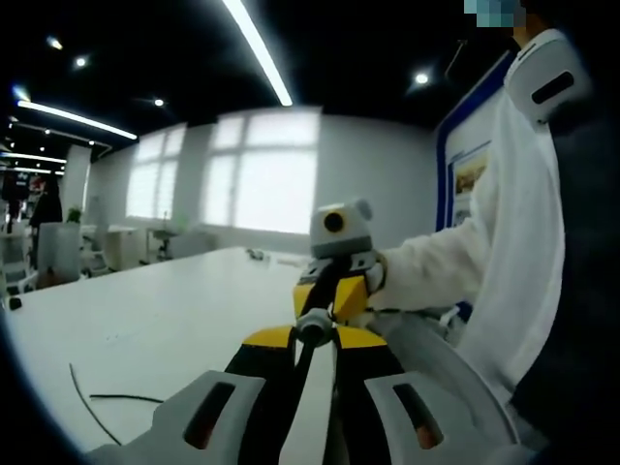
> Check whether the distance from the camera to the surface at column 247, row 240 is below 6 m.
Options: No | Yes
Yes
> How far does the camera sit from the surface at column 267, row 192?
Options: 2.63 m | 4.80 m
2.63 m
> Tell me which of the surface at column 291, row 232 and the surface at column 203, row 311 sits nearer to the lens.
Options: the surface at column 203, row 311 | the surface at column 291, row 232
the surface at column 203, row 311
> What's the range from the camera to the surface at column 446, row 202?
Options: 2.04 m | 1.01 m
2.04 m
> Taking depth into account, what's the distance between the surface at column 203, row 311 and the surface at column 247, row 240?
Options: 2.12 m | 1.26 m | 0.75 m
2.12 m
